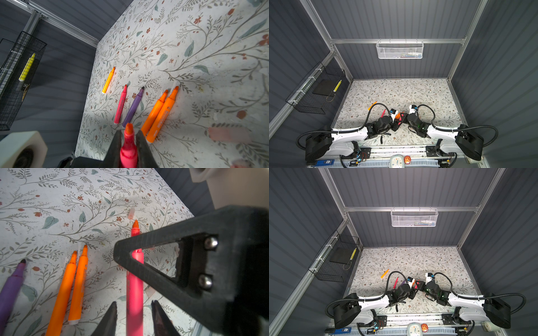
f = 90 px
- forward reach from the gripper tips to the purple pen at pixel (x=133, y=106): 136 mm
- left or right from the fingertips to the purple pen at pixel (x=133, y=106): Right
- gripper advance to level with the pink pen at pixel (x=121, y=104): 175 mm
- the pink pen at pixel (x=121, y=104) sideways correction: 25 mm to the left
